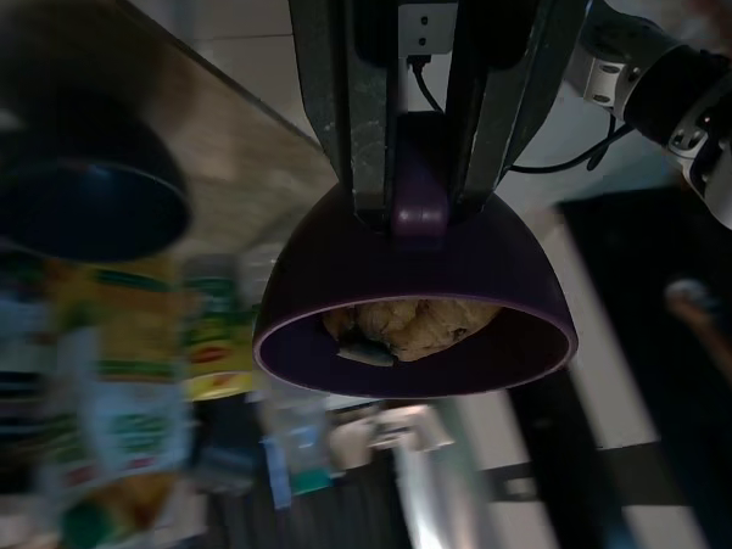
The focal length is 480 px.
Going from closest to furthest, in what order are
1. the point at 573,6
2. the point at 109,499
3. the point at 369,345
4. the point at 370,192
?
the point at 573,6, the point at 370,192, the point at 369,345, the point at 109,499

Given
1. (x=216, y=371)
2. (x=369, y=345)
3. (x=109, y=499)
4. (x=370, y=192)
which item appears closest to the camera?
(x=370, y=192)

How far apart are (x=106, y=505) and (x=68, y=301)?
14.1 centimetres

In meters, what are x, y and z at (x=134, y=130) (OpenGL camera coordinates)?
(-0.125, 0.078, -0.260)

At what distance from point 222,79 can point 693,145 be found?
29.9cm

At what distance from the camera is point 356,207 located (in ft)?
0.29

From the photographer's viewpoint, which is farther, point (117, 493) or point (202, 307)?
point (202, 307)

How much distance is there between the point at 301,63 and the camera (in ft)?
0.22

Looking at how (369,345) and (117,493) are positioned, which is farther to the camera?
(117,493)

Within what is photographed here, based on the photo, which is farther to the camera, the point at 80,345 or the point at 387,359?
the point at 80,345

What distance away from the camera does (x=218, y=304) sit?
0.48 metres

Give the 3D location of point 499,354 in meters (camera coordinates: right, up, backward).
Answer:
(0.049, -0.029, -0.173)

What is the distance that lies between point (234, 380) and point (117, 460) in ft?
0.54

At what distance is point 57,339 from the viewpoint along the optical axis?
33.3 centimetres

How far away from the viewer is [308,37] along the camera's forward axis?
6.4cm

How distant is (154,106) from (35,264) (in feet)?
0.64

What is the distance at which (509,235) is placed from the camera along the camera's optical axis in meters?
0.11

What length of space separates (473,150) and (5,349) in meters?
0.39

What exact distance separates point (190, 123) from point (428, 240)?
0.24 m

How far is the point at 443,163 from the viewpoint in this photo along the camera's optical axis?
0.09 m

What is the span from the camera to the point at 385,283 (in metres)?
0.09

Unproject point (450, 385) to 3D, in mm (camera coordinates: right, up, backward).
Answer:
(32, -42, -183)

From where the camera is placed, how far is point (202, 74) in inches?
10.22
